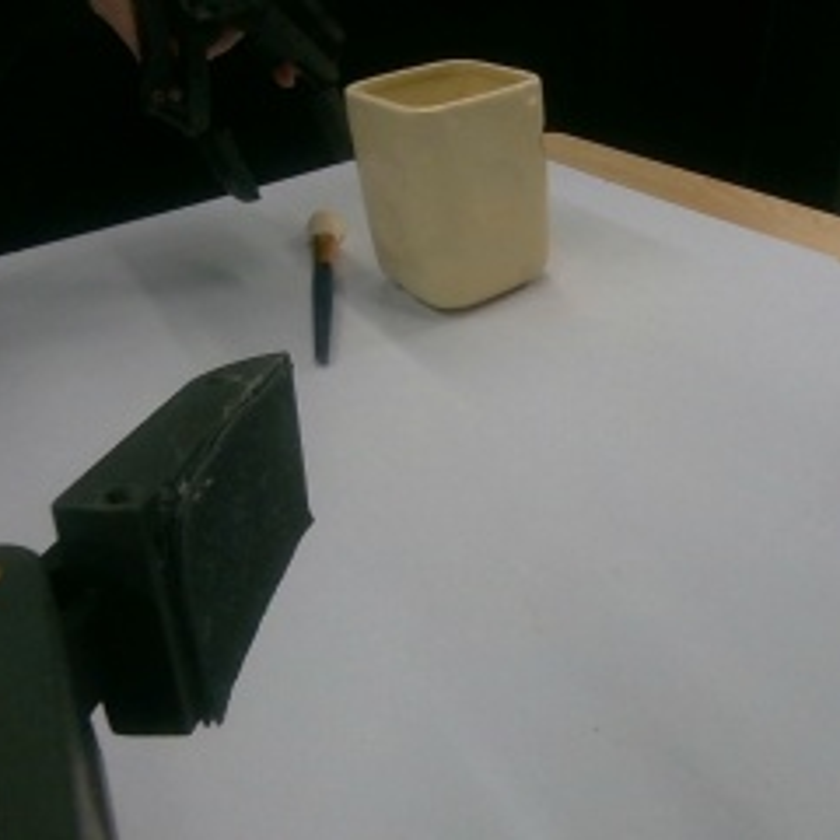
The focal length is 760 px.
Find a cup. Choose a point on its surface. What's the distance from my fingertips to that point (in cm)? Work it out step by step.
Where the fingertips would meet: pixel (587, 464), depth ≈ 11.2 cm
Cup: pixel (449, 113), depth ≈ 35.3 cm
Ahead = object depth − fingertip depth = 35.3 − 11.2 = 24.1 cm
Right of the fingertips ≈ -4.5 cm
Down from the fingertips ≈ -14.9 cm
Total distance = √(ahead² + right² + down²) = √(24.1² + (-4.5)² + (-14.9)²) = 28.7 cm
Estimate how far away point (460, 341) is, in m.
0.399
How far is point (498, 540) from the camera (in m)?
0.280
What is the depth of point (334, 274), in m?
0.470
